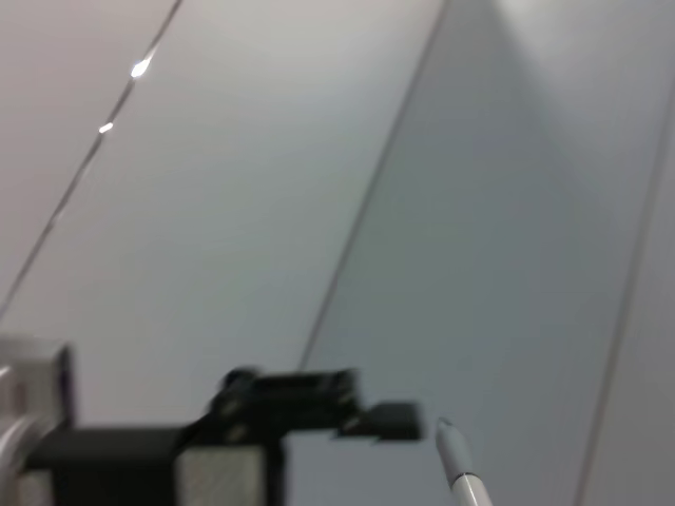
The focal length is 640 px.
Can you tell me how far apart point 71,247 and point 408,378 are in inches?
15.61

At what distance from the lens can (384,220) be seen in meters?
0.875

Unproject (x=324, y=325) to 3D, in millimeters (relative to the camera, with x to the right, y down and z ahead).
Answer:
(-27, 95, 859)

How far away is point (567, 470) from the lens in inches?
21.13

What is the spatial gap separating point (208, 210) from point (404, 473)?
387mm

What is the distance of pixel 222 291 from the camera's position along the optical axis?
798mm

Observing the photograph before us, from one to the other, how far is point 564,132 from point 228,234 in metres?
0.418

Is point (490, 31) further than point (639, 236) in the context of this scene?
Yes

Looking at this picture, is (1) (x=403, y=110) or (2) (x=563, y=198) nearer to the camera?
(2) (x=563, y=198)

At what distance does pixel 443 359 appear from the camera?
0.685 metres

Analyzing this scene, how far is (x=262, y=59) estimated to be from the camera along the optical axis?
33.27 inches

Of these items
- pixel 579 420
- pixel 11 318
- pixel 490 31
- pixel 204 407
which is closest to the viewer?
pixel 579 420

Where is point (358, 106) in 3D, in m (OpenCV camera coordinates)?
(0.020, -0.215, 0.929)

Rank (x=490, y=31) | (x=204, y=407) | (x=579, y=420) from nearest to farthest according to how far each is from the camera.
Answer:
(x=579, y=420), (x=204, y=407), (x=490, y=31)

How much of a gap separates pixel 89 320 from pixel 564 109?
1.920ft

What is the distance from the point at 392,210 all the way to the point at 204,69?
0.304 metres

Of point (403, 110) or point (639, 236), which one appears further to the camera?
point (403, 110)

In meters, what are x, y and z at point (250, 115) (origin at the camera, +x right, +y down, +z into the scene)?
(-0.122, -0.181, 0.833)

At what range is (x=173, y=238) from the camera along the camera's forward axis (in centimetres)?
76.7

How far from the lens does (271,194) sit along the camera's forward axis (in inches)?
33.25

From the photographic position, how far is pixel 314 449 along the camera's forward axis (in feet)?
2.488

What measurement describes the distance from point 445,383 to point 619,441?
18.9cm

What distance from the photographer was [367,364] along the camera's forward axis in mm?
763
